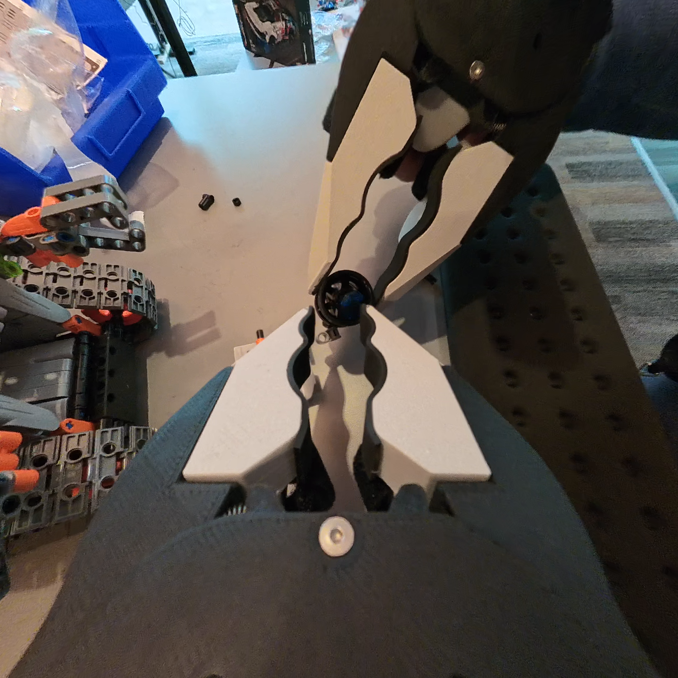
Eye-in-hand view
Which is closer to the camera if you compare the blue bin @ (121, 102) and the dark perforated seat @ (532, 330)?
dark perforated seat
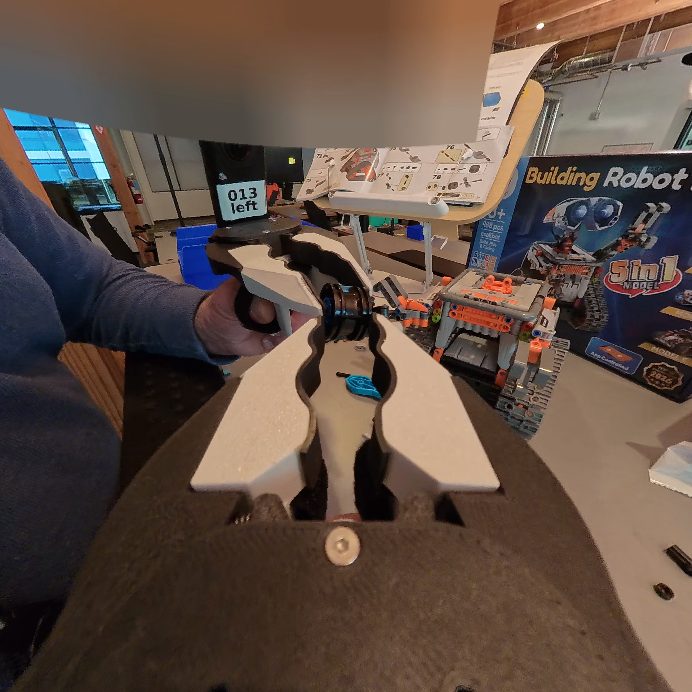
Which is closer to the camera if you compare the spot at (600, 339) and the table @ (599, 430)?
table @ (599, 430)
